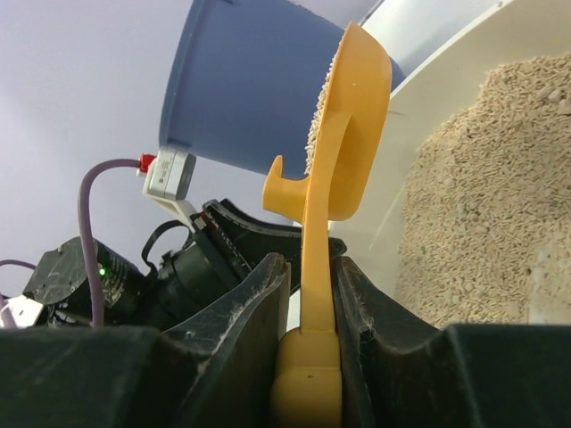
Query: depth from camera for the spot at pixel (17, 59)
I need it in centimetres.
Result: About 80.5 centimetres
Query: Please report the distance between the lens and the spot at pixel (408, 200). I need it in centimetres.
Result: About 37.8 centimetres
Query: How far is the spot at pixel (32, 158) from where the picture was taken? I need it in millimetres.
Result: About 818 millimetres
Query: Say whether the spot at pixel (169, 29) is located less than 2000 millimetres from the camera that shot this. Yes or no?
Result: Yes
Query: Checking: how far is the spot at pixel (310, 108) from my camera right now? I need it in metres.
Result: About 0.428 metres
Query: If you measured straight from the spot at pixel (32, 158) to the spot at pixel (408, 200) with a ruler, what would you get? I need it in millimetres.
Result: About 776 millimetres
